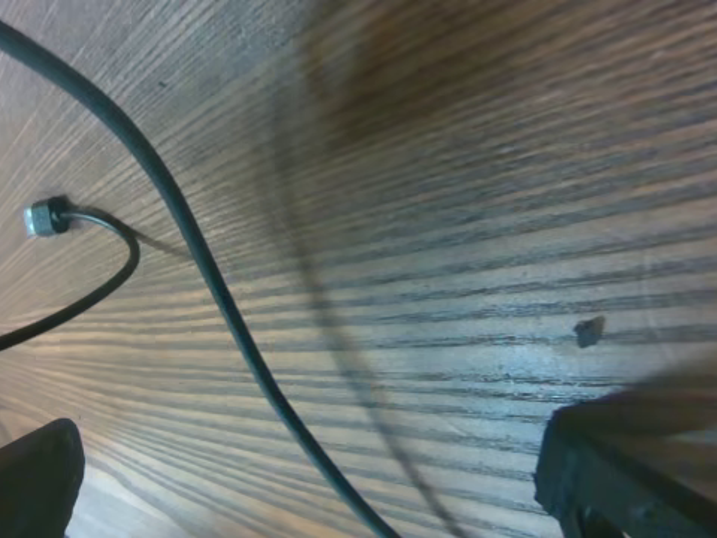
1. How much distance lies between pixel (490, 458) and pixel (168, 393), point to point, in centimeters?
About 14.4 cm, straight-line.
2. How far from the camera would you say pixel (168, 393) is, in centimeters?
Pixel (168, 393) sits about 20.2 cm away.
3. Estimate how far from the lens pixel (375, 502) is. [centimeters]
I'd say 14.6 cm.
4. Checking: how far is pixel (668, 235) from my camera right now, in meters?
It's about 0.074 m away.
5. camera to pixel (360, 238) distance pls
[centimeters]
It's 10.6 cm away.
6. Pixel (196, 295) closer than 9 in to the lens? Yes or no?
Yes.
